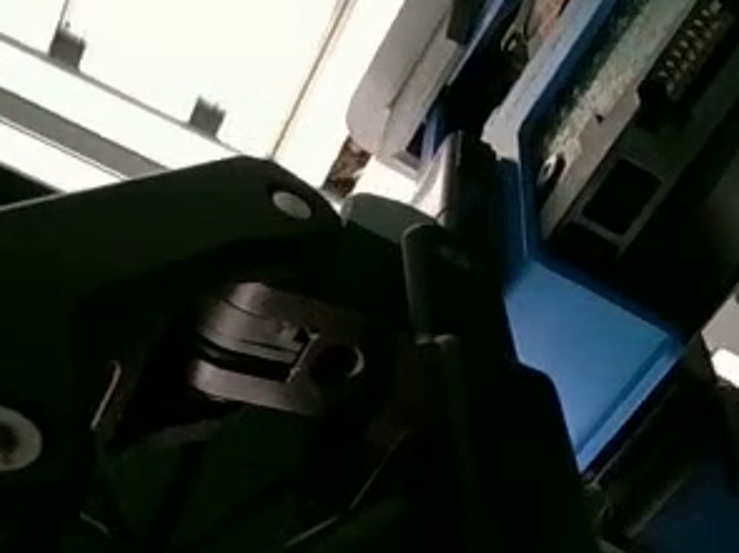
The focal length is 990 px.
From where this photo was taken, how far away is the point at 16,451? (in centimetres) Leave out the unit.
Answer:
6.9
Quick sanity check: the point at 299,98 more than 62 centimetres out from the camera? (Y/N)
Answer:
N
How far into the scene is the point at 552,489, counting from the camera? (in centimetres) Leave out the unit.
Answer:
8.4
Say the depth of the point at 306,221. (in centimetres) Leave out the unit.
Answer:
11.3
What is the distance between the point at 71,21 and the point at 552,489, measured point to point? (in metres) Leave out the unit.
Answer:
0.224
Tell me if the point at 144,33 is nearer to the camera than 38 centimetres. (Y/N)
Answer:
Y
